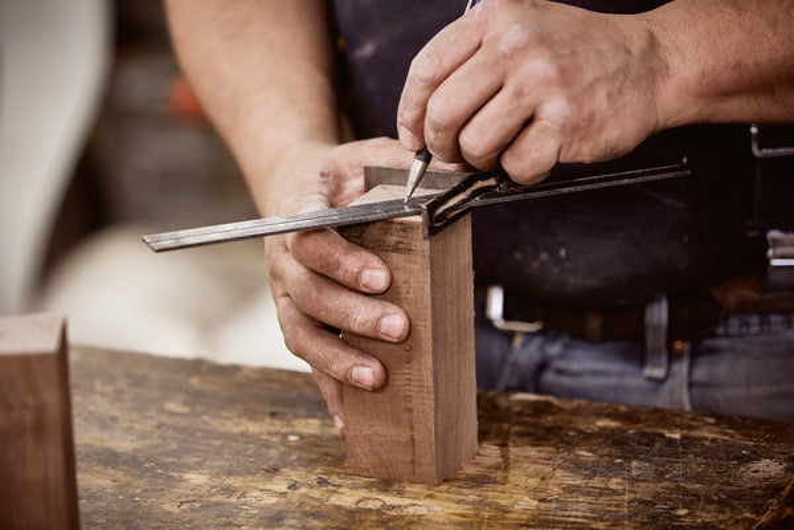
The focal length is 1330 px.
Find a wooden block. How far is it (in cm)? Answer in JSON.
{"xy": [420, 362], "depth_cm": 71.9}
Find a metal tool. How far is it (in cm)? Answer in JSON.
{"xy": [421, 204], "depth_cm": 69.5}
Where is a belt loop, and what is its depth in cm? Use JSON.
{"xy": [657, 339], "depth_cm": 87.2}
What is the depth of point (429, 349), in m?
0.713
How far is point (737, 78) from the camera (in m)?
0.716
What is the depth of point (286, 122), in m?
0.877
